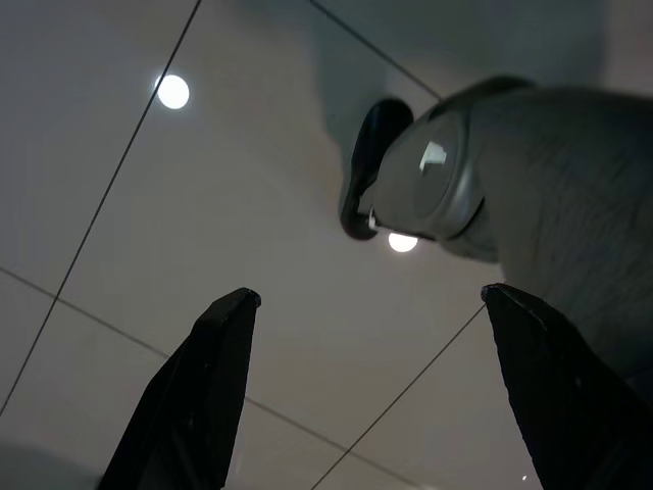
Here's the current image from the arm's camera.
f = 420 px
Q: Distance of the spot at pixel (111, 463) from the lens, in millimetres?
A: Roughly 63 mm.
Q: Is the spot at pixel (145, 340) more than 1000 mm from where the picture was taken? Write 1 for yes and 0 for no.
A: 0
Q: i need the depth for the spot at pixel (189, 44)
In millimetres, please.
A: Roughly 504 mm.
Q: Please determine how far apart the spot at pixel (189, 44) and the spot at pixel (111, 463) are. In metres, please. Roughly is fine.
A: Roughly 0.54 m.
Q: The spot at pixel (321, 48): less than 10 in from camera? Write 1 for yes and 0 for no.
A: 0
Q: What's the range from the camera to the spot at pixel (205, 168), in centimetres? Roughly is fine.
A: Roughly 56 cm.
